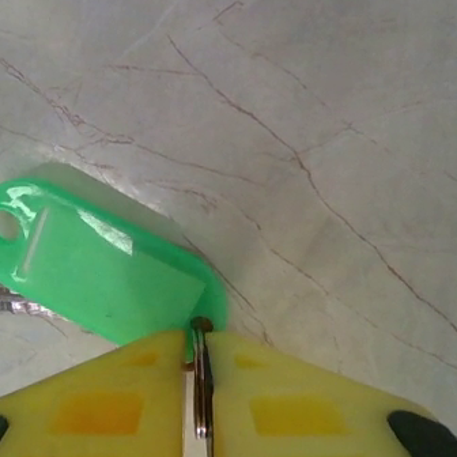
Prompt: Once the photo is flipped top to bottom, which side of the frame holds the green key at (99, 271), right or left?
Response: Left.

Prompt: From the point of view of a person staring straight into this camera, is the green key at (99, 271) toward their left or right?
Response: Right.

